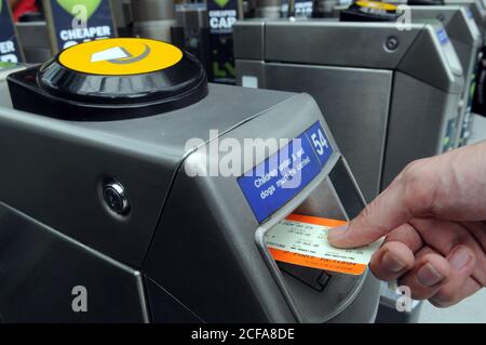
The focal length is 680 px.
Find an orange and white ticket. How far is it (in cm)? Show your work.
Pixel: (315, 246)
Endpoints: (267, 233), (369, 260)
Size in pixels = sqrt((369 - 267)**2 + (260 - 233)**2) = 106 px
Actual size ~ 7.4 cm
Depth = focal length * actual size / size in pixels = 680 * 7.4 / 106 = 47.5 cm
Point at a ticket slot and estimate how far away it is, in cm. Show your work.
Pixel: (315, 281)
Endpoints: (309, 320), (341, 158)
Size in pixels = sqrt((341 - 309)**2 + (320 - 158)**2) = 165 px
Actual size ~ 12.4 cm
Depth = focal length * actual size / size in pixels = 680 * 12.4 / 165 = 51.1 cm
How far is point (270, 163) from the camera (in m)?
0.442
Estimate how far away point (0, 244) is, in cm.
51.5
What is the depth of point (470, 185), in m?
0.536
